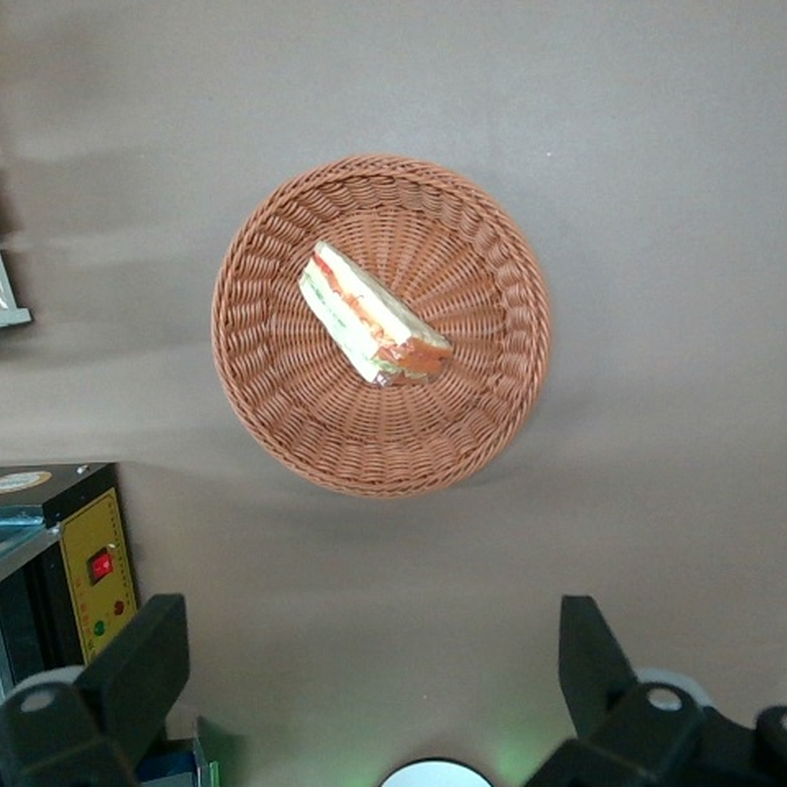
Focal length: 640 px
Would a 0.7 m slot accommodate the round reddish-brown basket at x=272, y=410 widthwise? Yes
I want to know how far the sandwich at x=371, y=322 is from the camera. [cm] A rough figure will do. It's about 49 cm away.
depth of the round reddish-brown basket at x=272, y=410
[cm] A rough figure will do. Roughly 58 cm.
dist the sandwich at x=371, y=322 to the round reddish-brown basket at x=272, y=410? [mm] 154 mm or so.
